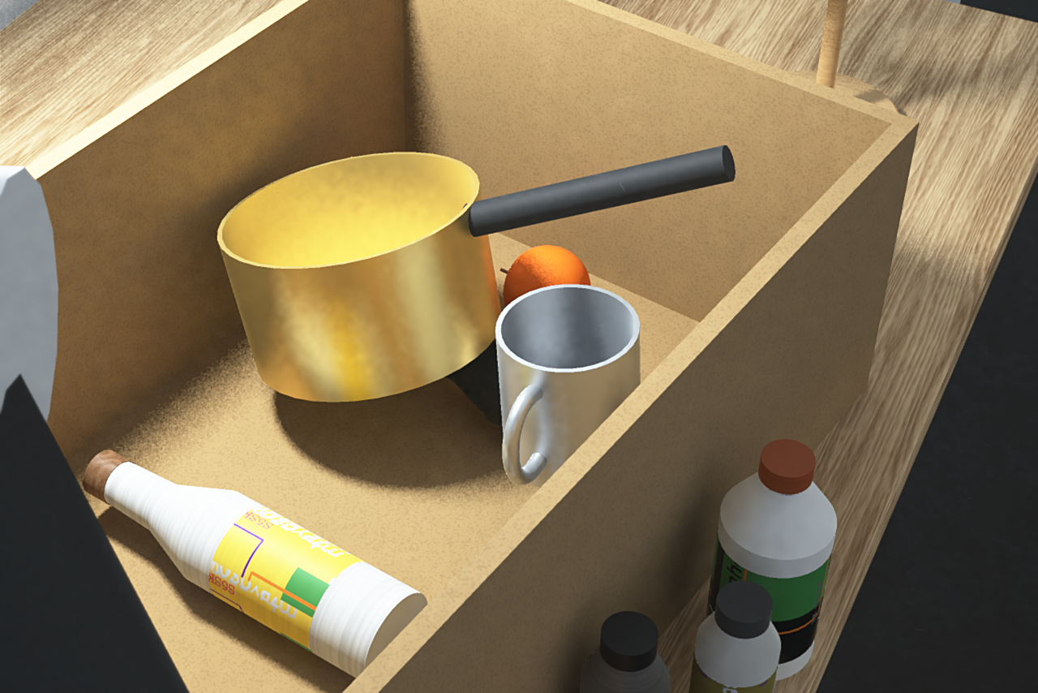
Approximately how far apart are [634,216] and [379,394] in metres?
0.26

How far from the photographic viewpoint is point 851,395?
1289 mm

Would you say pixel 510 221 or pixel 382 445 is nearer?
pixel 510 221

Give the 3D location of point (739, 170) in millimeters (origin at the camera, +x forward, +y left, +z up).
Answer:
(1257, -145, 116)

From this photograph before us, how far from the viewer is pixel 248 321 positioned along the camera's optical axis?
1204 millimetres

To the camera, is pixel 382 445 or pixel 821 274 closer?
pixel 821 274

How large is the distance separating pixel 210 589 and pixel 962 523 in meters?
1.21

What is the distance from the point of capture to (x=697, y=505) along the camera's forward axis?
109.9cm

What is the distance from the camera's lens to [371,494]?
3.998ft

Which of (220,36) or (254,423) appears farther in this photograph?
(220,36)

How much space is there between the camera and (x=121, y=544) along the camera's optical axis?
1181 mm

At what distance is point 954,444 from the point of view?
7.282ft

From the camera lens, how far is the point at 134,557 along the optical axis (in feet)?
3.85

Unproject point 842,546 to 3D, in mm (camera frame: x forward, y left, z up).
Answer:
(1200, -204, -126)

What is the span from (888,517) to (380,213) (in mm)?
396

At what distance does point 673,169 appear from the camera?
3.688ft

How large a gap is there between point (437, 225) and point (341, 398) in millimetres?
165
